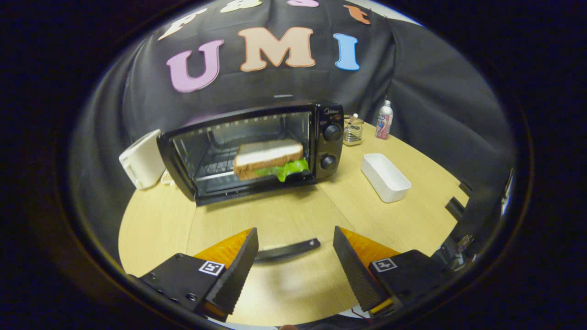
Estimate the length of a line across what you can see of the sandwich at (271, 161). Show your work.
Physical size ≈ 11.7 cm
Opposite edges: (233, 165), (304, 158)
Size in pixels = √((304 − 233)² + (165 − 158)²) = 71 px
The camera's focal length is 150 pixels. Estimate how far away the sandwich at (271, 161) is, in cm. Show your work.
Depth = focal length × physical size ÷ size in pixels = 150 × 11.7 ÷ 71 = 24.7 cm
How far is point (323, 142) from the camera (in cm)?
26.6
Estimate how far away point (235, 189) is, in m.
0.28
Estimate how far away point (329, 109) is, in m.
0.23
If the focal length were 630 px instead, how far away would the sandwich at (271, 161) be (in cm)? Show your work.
Depth = focal length × physical size ÷ size in pixels = 630 × 11.7 ÷ 71 = 103.8 cm
